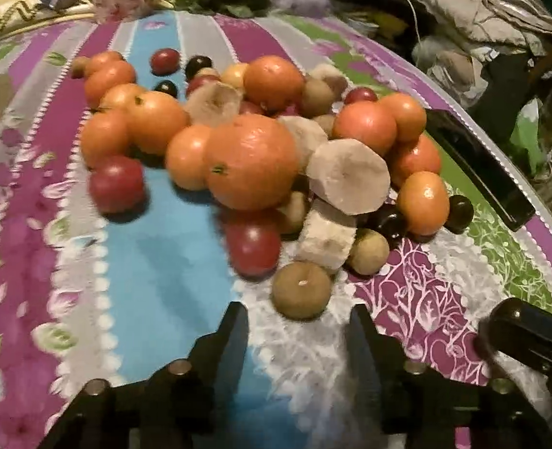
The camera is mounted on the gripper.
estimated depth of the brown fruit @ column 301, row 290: 12 centimeters.
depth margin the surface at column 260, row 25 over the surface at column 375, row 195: 25 centimeters.
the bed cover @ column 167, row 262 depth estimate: 13 centimeters.
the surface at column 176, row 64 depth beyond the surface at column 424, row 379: 18 centimeters.
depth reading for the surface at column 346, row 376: 11 centimeters.
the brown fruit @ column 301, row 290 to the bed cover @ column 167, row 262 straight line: 6 centimeters.
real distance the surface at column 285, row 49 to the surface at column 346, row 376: 34 centimeters.
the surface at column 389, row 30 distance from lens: 107 centimeters.
